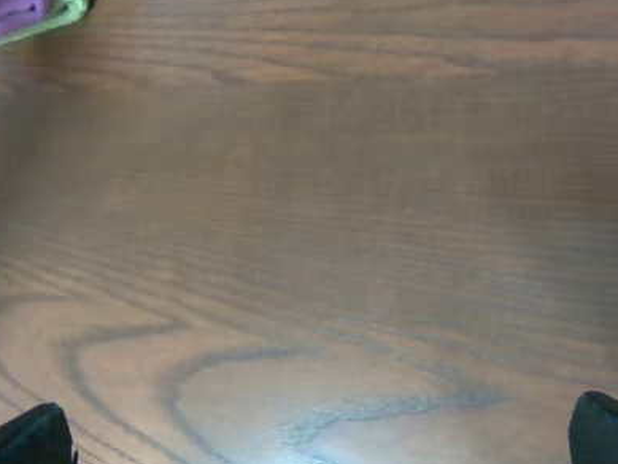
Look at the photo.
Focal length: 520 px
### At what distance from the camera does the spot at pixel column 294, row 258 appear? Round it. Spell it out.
thirty-one centimetres

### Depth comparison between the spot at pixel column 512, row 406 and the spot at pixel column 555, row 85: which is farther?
the spot at pixel column 555, row 85

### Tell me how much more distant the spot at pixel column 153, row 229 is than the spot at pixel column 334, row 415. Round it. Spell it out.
ten centimetres

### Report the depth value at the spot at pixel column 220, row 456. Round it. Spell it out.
twenty-nine centimetres

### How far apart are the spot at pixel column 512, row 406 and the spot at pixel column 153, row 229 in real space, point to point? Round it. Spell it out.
twenty-six centimetres

